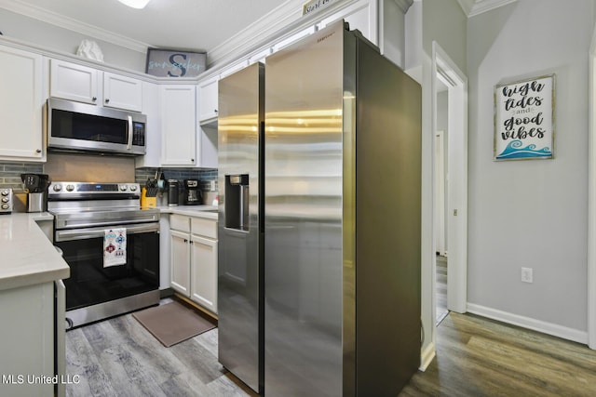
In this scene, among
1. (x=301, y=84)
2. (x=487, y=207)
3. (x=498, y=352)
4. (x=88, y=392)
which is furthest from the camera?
(x=487, y=207)

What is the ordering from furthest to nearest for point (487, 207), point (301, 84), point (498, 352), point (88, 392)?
1. point (487, 207)
2. point (498, 352)
3. point (88, 392)
4. point (301, 84)

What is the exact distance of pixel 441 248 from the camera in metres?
4.75

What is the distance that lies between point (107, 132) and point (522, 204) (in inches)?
143

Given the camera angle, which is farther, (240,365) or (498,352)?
(498,352)

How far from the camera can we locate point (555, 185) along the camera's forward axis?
220 centimetres

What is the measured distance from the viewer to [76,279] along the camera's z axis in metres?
2.29

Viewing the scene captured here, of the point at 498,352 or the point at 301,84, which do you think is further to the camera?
the point at 498,352

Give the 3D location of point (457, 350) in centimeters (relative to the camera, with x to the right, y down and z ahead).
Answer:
(110, 105, 202)

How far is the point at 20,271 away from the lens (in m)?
0.75

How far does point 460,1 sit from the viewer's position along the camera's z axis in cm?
237

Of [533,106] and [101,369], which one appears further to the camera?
[533,106]

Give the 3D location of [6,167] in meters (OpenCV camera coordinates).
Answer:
(-2.47, -0.26, 2.46)

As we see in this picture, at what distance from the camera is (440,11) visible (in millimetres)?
2039

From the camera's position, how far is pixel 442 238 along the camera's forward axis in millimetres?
4734

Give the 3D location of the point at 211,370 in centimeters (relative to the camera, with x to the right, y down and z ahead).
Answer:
(-53, 105, 178)

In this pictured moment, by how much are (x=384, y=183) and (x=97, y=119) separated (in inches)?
103

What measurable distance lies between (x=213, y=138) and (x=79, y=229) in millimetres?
1510

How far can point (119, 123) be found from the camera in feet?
9.00

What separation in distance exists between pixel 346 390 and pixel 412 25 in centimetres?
196

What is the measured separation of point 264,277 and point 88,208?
222 cm

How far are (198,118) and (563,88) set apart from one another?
3134 millimetres

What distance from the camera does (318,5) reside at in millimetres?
1859
